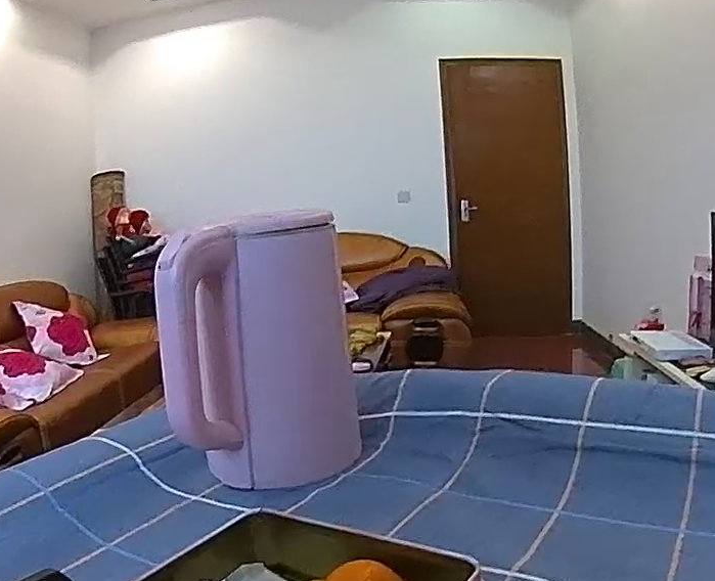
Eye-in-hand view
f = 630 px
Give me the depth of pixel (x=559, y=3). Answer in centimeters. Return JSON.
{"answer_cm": 418.1}

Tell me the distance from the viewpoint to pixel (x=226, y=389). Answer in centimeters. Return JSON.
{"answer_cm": 46.8}

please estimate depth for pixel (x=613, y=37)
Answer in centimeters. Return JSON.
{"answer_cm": 328.0}

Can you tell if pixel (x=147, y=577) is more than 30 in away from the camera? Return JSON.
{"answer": false}

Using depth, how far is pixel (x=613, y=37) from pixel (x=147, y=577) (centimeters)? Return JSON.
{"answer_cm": 377.7}

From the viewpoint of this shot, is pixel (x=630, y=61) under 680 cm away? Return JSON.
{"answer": true}

